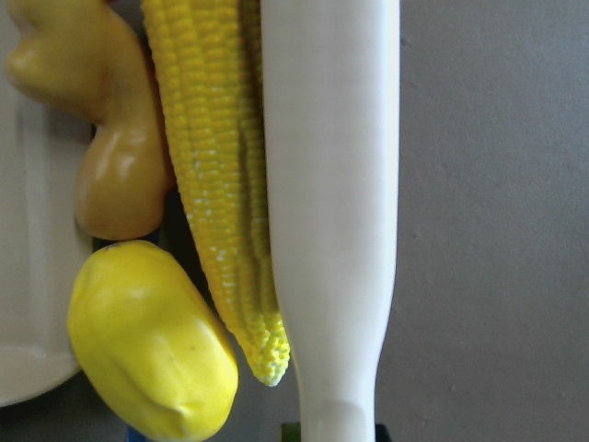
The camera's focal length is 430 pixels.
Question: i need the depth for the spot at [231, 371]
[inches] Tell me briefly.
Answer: The range from the camera to the spot at [231, 371] is 6.7in.

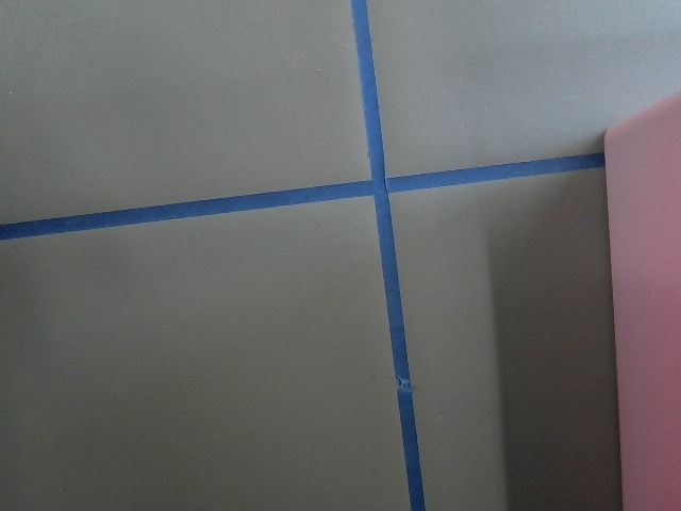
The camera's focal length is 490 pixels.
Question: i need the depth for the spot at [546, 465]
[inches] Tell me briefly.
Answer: The range from the camera to the spot at [546, 465] is 13.6in.

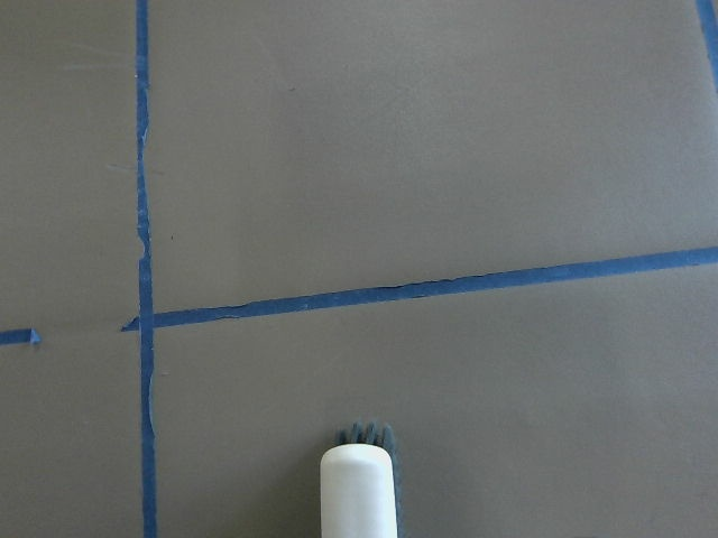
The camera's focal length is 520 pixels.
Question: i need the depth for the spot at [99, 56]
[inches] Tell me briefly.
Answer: The range from the camera to the spot at [99, 56] is 15.9in.

